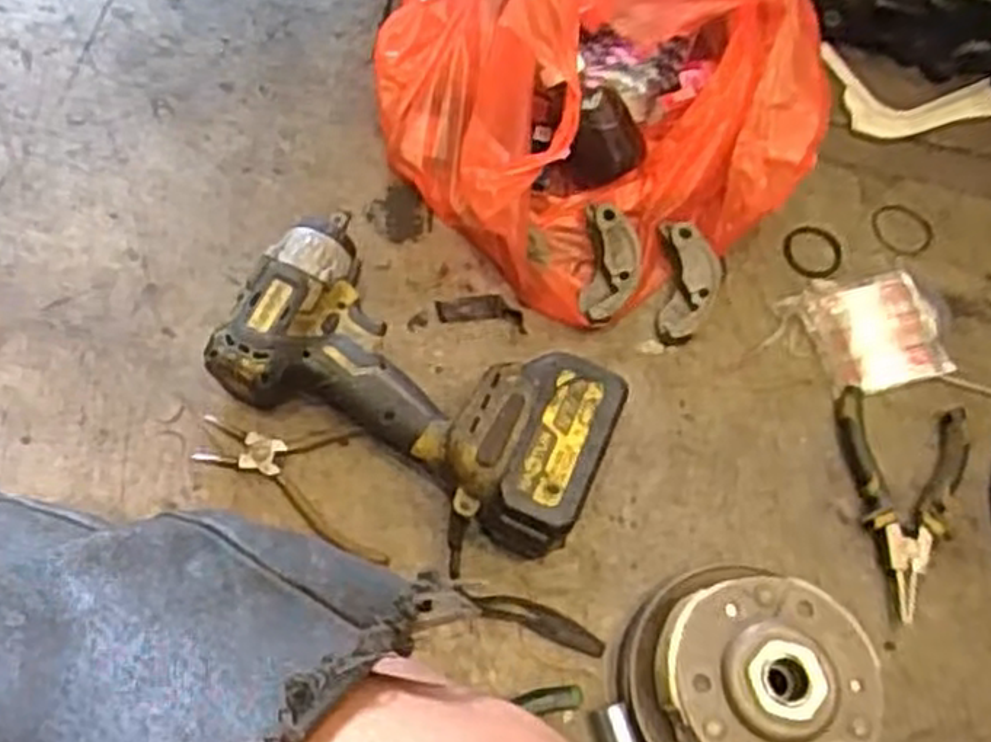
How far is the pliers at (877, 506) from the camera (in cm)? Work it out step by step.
Opposite edges: (849, 386), (906, 624)
Physical size parallel to the image plane: about 16.4 cm
Size in pixels = sqrt((906 - 849)^2 + (624 - 386)^2) = 245 px
Focal length: about 1020 px
Depth = focal length * physical size / size in pixels = 1020 * 16.4 / 245 = 68.3 cm
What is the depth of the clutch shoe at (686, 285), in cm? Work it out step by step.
Opposite edges: (688, 222), (680, 345)
Physical size parallel to the image plane: about 8.9 cm
Size in pixels = sqrt((688 - 680)^2 + (345 - 222)^2) = 123 px
Depth = focal length * physical size / size in pixels = 1020 * 8.9 / 123 = 73.8 cm
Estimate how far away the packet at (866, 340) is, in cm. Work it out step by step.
Opposite edges: (779, 305), (955, 371)
Physical size parallel to the image plane: about 13.6 cm
Size in pixels = sqrt((955 - 779)^2 + (371 - 305)^2) = 188 px
Depth = focal length * physical size / size in pixels = 1020 * 13.6 / 188 = 73.8 cm
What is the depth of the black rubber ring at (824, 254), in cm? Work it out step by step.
Opposite edges: (781, 252), (842, 252)
Physical size parallel to the image plane: about 4.6 cm
Size in pixels = 842 - 781 = 61 px
Depth = focal length * physical size / size in pixels = 1020 * 4.6 / 61 = 76.9 cm
